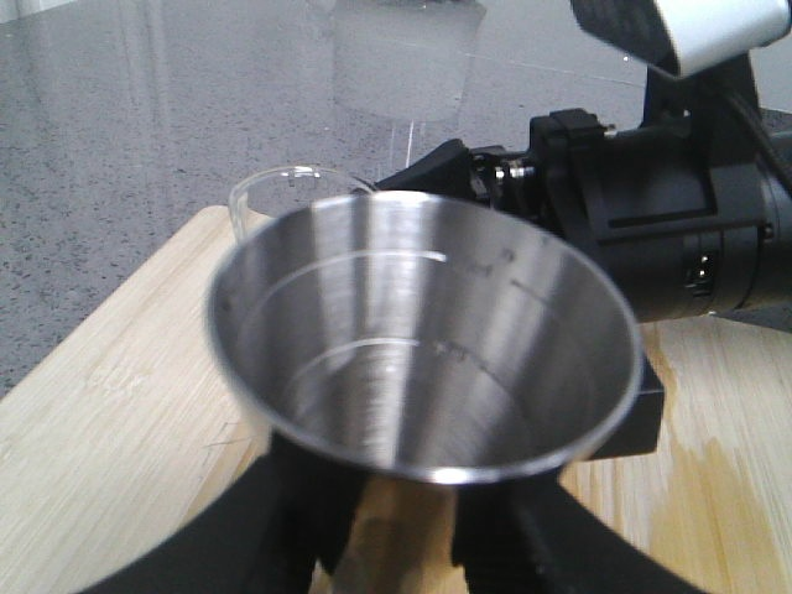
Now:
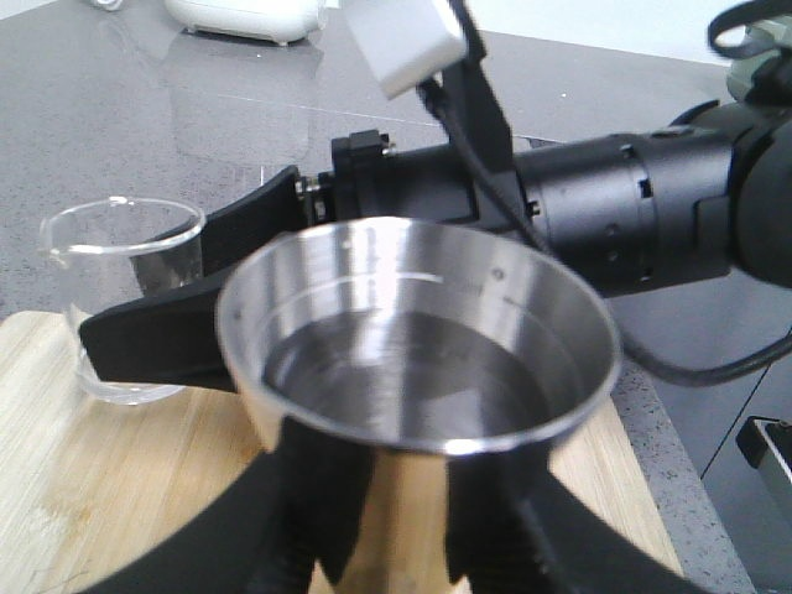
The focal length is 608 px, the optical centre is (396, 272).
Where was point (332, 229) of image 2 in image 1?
moved
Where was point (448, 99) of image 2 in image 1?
moved
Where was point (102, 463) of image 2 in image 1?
hidden
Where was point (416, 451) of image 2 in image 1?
moved
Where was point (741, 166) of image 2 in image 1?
out of view
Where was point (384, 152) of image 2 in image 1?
moved
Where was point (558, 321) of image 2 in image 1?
moved
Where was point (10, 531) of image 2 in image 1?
[200, 394]
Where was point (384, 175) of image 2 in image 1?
moved
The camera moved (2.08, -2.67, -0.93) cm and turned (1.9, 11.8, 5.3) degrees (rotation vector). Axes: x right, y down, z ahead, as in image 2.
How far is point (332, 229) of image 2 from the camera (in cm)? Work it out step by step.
Match in image 1: it moved, so can't triangulate
Depth ≈ 8.6 cm
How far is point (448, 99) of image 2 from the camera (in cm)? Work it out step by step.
Match in image 1: it moved, so can't triangulate
Depth ≈ 17.3 cm
